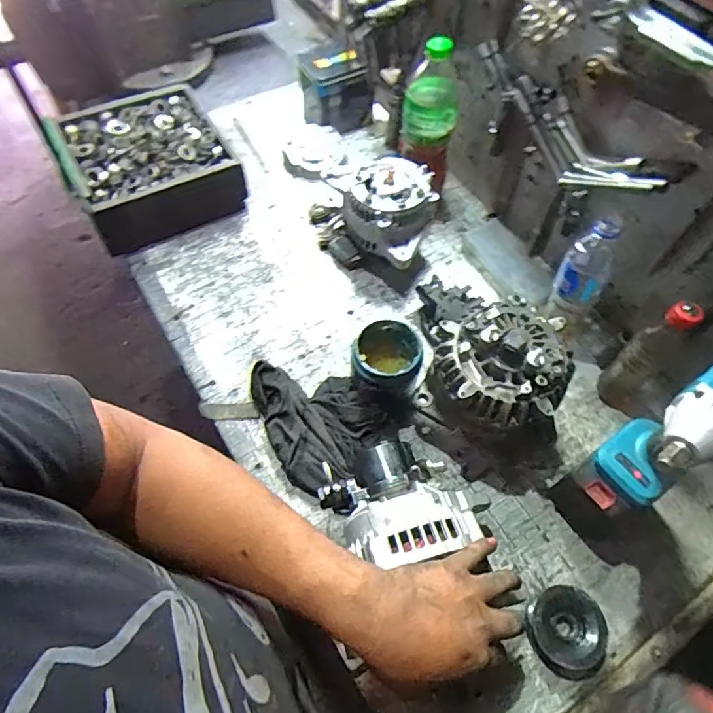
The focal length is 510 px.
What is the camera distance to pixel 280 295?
0.803 meters

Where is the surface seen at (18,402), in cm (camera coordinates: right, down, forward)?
(-20.5, 2.8, 31.0)

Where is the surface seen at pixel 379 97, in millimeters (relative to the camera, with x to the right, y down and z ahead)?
(43, -499, 984)

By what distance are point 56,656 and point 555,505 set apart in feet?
1.877

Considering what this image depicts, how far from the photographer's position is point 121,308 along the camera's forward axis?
1764mm

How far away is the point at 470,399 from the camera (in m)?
0.561

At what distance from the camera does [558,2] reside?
565 mm

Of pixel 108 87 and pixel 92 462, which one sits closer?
pixel 92 462

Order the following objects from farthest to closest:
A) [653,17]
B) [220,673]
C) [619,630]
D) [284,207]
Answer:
[284,207] → [619,630] → [653,17] → [220,673]

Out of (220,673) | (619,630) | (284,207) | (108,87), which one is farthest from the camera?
(108,87)

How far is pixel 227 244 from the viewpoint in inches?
33.31

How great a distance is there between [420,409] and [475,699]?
0.318 meters

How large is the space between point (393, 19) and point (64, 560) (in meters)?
0.825

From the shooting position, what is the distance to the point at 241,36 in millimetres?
1137

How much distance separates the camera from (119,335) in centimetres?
172.0

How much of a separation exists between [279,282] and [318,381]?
0.186m

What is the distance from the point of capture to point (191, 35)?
1076mm

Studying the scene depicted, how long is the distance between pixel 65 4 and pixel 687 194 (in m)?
1.071

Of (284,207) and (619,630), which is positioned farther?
(284,207)

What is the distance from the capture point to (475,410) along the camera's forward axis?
0.567m

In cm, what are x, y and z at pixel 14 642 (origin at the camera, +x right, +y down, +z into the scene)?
(-14.7, 12.3, 22.0)

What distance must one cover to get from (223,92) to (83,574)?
1059mm

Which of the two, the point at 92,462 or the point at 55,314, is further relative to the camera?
the point at 55,314
